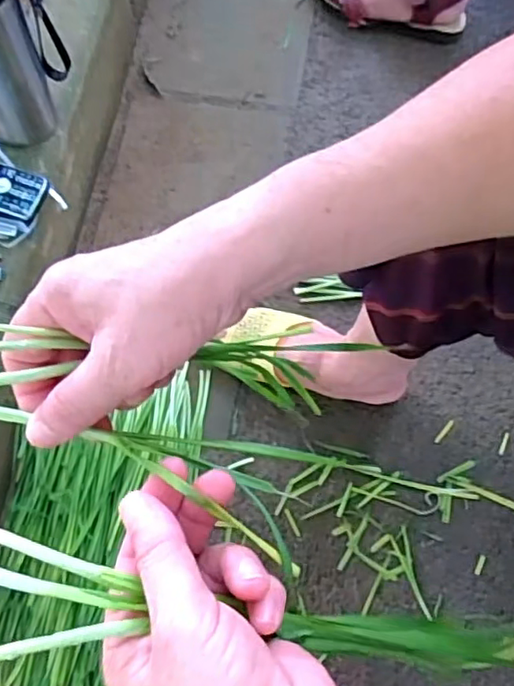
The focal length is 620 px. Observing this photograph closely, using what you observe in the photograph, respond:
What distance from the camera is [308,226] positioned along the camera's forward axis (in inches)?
10.42

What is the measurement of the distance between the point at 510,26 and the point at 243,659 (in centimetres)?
105.3

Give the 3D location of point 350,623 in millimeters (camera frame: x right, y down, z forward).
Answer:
(45, 135, 291)

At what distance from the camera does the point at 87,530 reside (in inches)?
27.17

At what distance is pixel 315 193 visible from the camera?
0.26 meters

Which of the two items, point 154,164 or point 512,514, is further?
point 154,164

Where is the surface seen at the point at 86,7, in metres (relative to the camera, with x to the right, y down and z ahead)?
(-0.220, -0.429, 0.828)

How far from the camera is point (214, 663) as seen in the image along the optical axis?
0.20 metres

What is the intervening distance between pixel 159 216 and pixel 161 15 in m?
0.34

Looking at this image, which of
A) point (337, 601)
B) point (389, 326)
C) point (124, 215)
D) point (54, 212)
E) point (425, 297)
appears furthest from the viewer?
point (124, 215)

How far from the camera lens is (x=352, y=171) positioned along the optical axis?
26.4 centimetres

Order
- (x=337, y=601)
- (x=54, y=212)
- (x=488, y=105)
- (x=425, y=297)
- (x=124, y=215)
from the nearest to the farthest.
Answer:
1. (x=488, y=105)
2. (x=425, y=297)
3. (x=337, y=601)
4. (x=54, y=212)
5. (x=124, y=215)

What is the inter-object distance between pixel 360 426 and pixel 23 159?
0.51m

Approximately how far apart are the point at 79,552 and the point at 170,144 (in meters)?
0.57

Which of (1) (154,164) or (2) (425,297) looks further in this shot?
(1) (154,164)

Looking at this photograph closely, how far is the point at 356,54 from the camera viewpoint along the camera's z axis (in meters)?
0.95

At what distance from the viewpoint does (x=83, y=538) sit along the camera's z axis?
68.7cm

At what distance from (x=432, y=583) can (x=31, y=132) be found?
70.1 centimetres

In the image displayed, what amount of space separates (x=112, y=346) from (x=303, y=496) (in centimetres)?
52.2

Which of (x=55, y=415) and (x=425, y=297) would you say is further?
(x=425, y=297)

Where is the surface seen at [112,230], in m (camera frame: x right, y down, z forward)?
(-0.199, -0.152, 0.865)

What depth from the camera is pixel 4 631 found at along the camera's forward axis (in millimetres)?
686

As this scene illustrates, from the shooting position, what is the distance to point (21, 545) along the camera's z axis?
237mm
